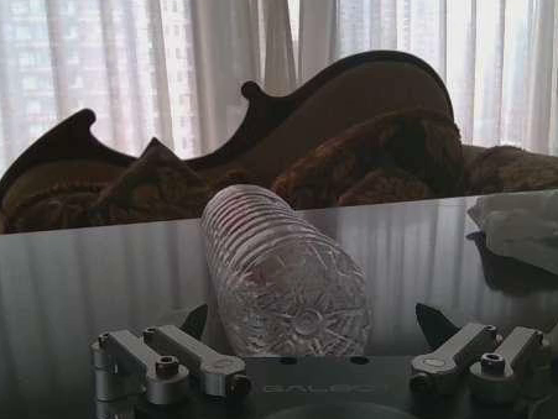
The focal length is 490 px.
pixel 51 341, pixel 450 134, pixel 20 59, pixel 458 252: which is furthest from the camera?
pixel 20 59

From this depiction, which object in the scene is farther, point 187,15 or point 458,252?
point 187,15

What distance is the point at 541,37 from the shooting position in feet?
8.494

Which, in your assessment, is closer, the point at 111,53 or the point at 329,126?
the point at 329,126

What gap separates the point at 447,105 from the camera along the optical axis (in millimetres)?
1819

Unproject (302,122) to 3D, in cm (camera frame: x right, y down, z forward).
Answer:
(8.3, -30.9, 172.2)

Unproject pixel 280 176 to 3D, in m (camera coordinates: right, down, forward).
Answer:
(0.004, -0.109, 1.566)

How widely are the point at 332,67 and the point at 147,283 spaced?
156.4cm

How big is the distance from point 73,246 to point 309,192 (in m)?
1.132

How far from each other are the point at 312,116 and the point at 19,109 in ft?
4.161

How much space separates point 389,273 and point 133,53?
2061 millimetres

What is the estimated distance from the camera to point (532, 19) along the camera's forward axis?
2.538 metres

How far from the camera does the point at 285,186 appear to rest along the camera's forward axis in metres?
1.518

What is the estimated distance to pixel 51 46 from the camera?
203.8 centimetres

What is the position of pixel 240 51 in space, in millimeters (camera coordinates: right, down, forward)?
(-178, -734, 2236)

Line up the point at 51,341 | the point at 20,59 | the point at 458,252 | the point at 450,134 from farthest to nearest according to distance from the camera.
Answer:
1. the point at 20,59
2. the point at 450,134
3. the point at 458,252
4. the point at 51,341

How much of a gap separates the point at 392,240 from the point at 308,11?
2.124 metres

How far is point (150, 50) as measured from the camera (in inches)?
84.06

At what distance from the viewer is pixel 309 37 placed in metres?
2.311

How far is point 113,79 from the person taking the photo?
2126mm

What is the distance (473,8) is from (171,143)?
1.676m

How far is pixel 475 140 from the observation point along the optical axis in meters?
2.581

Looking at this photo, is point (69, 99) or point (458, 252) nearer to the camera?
point (458, 252)
